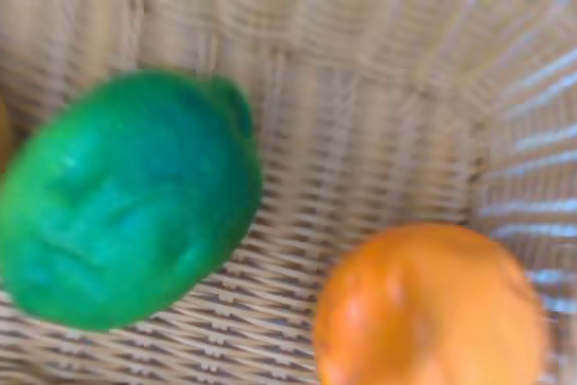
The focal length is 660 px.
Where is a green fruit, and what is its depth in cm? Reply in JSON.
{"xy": [130, 197], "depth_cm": 17.3}
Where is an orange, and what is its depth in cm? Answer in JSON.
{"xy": [430, 324], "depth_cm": 19.8}
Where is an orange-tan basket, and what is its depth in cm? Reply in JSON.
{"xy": [500, 118], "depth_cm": 25.0}
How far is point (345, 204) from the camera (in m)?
0.254
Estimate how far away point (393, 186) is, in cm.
25.5
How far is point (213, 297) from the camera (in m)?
0.251
